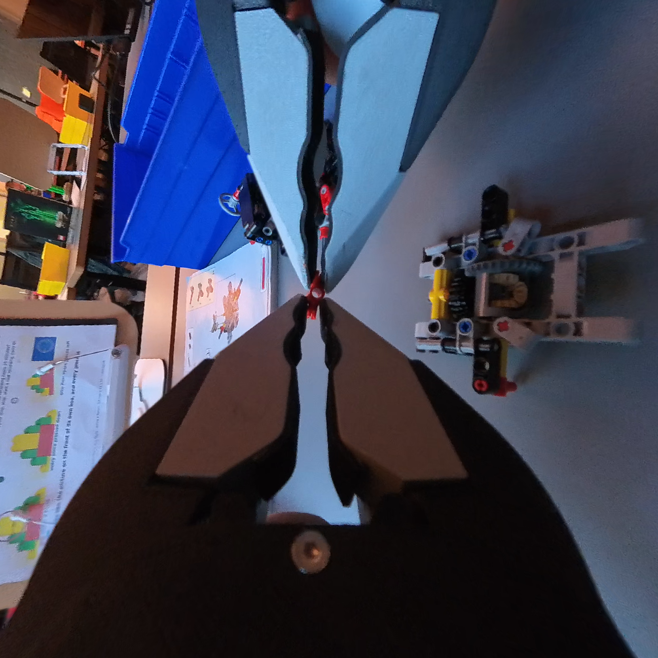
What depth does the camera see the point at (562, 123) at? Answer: roughly 0.147 meters
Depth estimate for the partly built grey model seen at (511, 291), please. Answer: roughly 0.143 meters
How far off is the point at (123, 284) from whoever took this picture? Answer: roughly 1.825 meters
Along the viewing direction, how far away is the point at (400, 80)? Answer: roughly 0.101 meters
